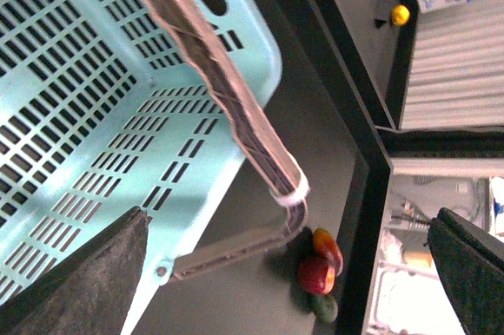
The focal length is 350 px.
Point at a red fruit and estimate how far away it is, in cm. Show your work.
Position in the image: (316, 272)
Edge pixels: (316, 256), (316, 293)
Size in the image = 293 − 256 = 37 px
Actual size ≈ 7.6 cm
Distance = focal length × actual size ÷ size in the image = 350 × 7.6 ÷ 37 = 71.9 cm
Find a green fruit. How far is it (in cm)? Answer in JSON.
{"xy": [323, 305], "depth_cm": 77.3}
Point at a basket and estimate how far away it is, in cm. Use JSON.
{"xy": [100, 127], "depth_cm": 42.0}
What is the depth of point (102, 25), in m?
0.427
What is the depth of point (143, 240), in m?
0.098
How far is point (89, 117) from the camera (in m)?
0.411
